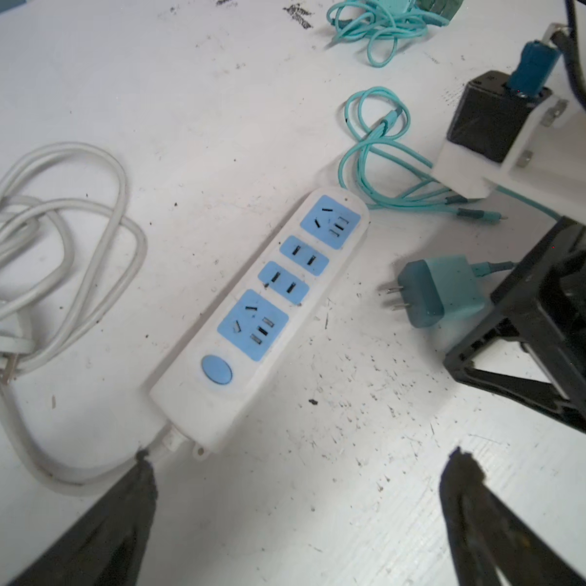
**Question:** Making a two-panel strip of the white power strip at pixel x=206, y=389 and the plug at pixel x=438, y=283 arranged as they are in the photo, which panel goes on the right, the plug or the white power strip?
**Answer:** The plug.

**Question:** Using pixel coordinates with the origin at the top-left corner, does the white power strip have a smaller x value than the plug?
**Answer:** Yes.

